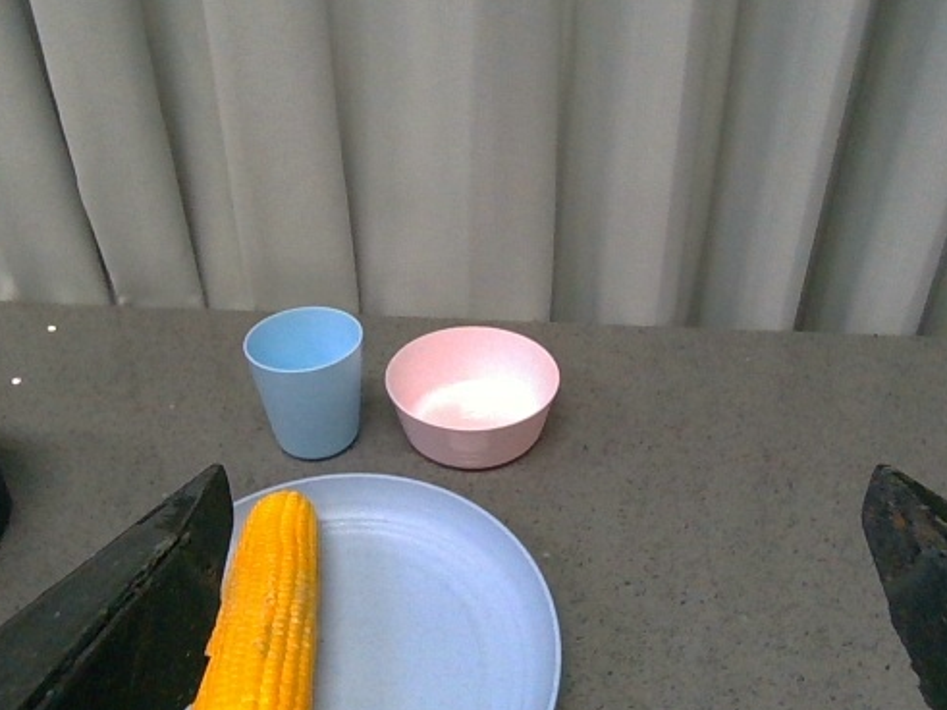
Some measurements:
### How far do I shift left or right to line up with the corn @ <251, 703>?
Left by 99 mm.

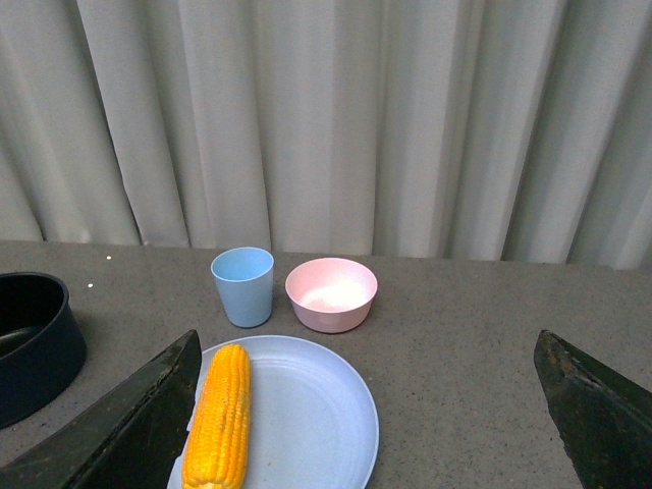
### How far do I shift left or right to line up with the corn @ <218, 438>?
Left by 97 mm.

